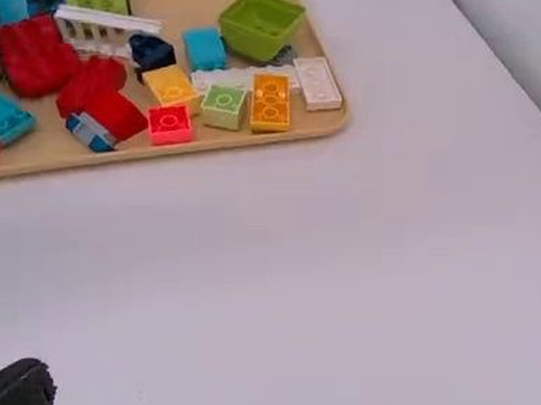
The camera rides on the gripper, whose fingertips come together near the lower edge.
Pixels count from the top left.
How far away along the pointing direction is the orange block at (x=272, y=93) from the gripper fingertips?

39.6 centimeters

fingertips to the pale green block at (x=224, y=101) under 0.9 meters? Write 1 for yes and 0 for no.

1

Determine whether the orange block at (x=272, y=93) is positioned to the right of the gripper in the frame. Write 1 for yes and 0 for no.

0

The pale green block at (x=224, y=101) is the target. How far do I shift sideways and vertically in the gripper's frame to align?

8.0 centimeters left; 6.8 centimeters down

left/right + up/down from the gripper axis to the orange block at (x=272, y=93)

4.0 centimeters left; 6.5 centimeters down

